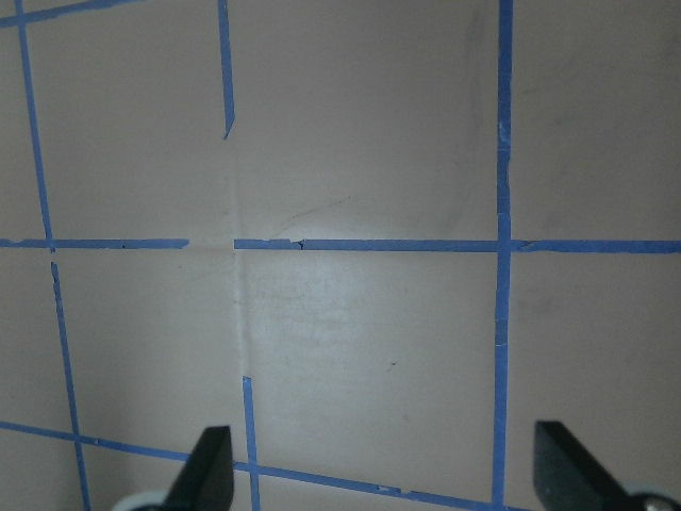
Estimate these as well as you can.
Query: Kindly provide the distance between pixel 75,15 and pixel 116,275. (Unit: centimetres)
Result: 26.7 cm
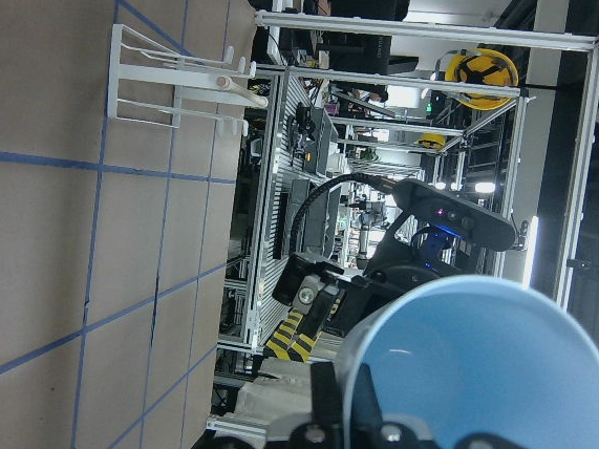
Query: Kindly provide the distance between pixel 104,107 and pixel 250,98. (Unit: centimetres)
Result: 22.8 cm
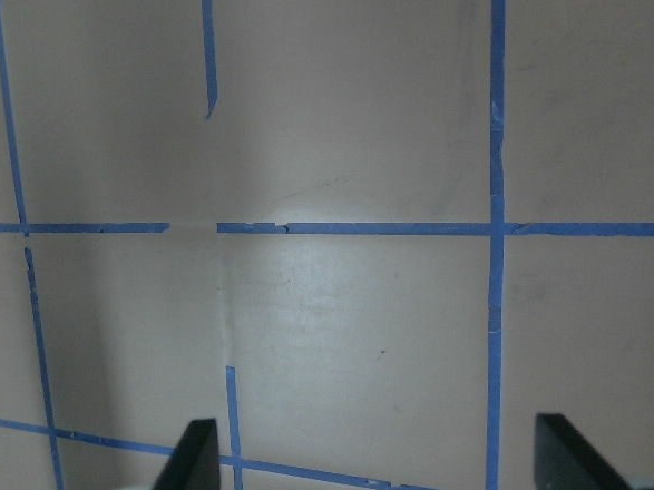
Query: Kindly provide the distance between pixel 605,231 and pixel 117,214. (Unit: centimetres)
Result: 43.8 cm
